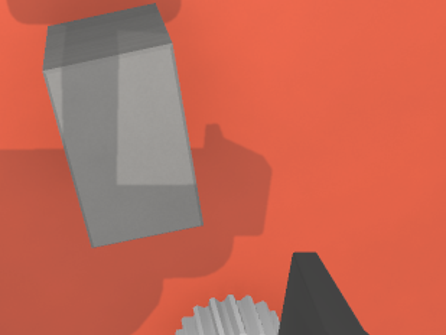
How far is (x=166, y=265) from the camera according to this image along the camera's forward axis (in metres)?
0.256

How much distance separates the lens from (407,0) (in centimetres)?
21.8

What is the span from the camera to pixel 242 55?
0.215m

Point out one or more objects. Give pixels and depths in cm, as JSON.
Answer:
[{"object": "block", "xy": [123, 124], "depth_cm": 17.3}]

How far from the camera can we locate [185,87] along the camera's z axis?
8.52 inches

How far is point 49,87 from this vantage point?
0.162 meters

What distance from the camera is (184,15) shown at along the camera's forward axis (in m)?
0.203

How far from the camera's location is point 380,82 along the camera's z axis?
0.232 metres

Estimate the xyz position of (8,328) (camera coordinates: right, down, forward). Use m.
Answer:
(-0.091, 0.068, 0.256)

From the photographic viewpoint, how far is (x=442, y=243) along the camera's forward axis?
0.278 meters
